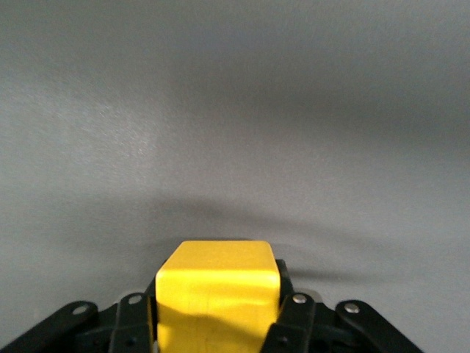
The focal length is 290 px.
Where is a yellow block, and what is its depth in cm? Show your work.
Location: (219, 287)
Edges: (156, 296), (278, 296)
Size in pixels = 278 − 156 = 122 px
True size ≈ 4.9 cm
Distance from the camera = focal length × true size ÷ size in pixels = 290 × 4.9 ÷ 122 = 11.6 cm
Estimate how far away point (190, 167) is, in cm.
18.3
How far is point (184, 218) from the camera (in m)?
0.183
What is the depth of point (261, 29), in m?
0.183
